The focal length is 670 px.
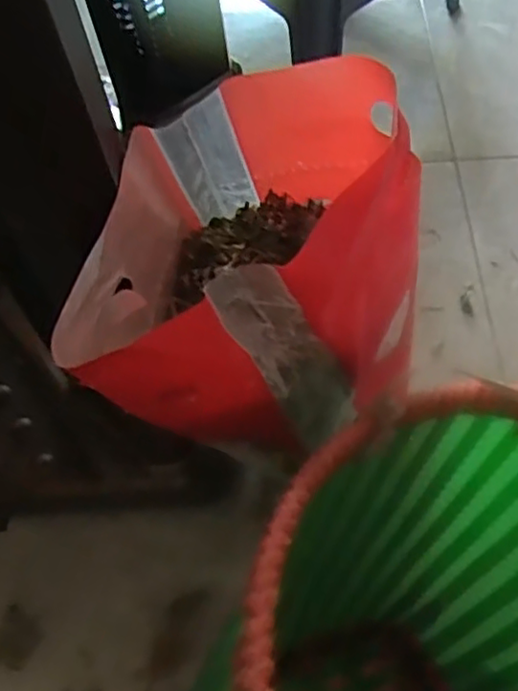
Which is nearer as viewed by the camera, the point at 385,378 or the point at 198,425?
the point at 198,425

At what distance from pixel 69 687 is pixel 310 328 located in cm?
44.1

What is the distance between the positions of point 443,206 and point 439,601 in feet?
1.772

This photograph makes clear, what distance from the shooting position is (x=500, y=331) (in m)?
0.769

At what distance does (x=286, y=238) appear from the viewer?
460 millimetres

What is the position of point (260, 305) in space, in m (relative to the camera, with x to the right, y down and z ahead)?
(0.001, -0.022, 0.365)

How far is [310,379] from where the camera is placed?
40.6 cm

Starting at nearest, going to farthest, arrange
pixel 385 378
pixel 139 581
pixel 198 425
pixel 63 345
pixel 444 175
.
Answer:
pixel 63 345, pixel 198 425, pixel 385 378, pixel 139 581, pixel 444 175

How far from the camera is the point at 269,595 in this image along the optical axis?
10.56 inches

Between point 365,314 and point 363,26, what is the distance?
3.000ft

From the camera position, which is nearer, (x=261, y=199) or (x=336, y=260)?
(x=336, y=260)

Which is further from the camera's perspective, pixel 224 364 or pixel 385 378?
pixel 385 378

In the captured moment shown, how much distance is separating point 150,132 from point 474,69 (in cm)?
85.5

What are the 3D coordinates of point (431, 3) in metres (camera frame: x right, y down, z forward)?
(0.269, -0.535, 1.031)

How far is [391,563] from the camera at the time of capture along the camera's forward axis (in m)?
0.520

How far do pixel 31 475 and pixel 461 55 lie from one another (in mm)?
903

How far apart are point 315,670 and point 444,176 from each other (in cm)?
66.4

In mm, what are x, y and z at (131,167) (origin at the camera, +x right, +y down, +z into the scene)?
(-72, -101, 380)

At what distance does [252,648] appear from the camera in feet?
0.838

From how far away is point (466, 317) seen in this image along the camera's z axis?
783mm

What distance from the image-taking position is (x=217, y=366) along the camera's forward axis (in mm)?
365

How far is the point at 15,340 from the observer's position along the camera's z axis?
0.697 meters

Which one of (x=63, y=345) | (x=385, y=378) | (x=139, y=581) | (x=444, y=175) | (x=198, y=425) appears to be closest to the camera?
(x=63, y=345)
